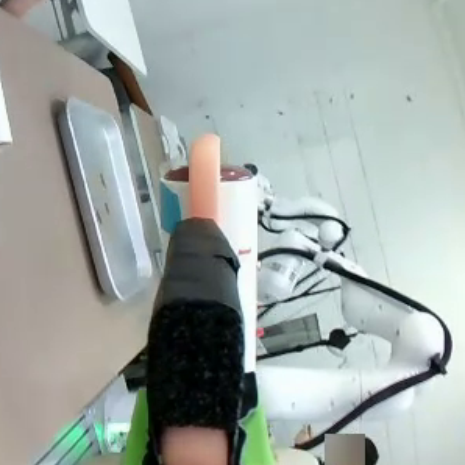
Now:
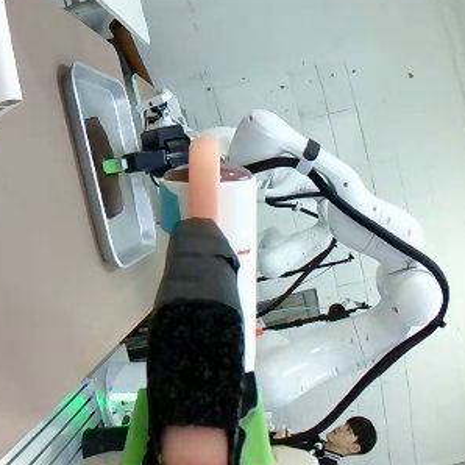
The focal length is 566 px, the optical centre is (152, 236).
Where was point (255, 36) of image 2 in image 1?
[252, 62]
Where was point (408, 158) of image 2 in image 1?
[407, 181]
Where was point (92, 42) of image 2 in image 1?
[87, 76]
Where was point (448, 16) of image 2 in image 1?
[445, 37]
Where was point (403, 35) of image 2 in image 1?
[400, 57]
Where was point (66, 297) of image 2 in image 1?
[61, 332]
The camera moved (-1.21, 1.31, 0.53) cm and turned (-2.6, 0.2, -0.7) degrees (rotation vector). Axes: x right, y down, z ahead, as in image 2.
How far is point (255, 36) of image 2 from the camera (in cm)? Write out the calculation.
Match in image 1: (252, 62)
Lens distortion: too large to triangulate
Depth by eye ≈ 373.4 cm
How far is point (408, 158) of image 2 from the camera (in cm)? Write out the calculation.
Match in image 1: (407, 181)
Lens distortion: too large to triangulate
Depth by eye ≈ 355.5 cm
